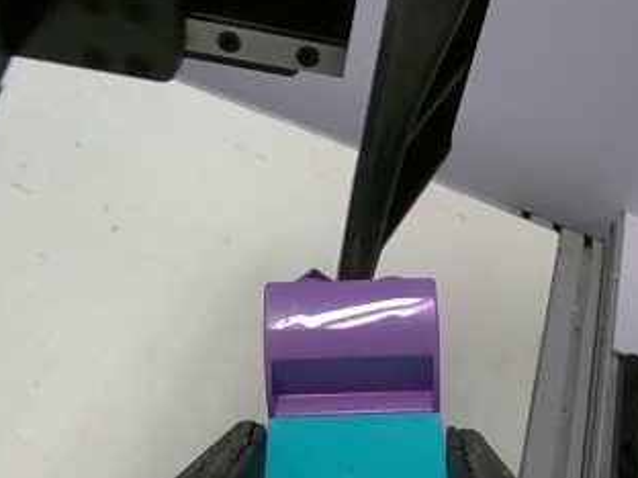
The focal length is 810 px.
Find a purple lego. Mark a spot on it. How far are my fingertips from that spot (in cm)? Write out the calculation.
Where the fingertips would meet: pixel (358, 445), depth ≈ 14.9 cm
Purple lego: pixel (350, 346), depth ≈ 14.5 cm
Forward = object depth − fingertip depth = 14.5 − 14.9 = -0.4 cm
Right of the fingertips ≈ -0.1 cm
Down from the fingertips ≈ -1.8 cm
Straight-line distance = √(forward² + right² + down²) = √((-0.4)² + (-0.1)² + (-1.8)²) = 1.8 cm
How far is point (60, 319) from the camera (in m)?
0.470
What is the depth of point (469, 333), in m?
0.561
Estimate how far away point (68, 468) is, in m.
0.409
